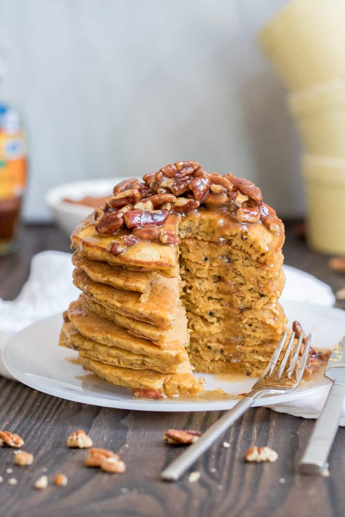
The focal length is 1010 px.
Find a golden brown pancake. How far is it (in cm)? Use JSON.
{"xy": [117, 353], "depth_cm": 53.9}
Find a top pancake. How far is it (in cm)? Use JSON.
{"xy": [132, 254], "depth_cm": 53.0}
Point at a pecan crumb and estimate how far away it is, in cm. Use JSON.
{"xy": [181, 436], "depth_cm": 49.4}
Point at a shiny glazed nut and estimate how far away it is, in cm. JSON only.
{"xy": [144, 217], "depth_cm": 54.8}
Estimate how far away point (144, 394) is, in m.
0.53
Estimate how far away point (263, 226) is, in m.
0.57
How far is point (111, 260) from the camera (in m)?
0.54
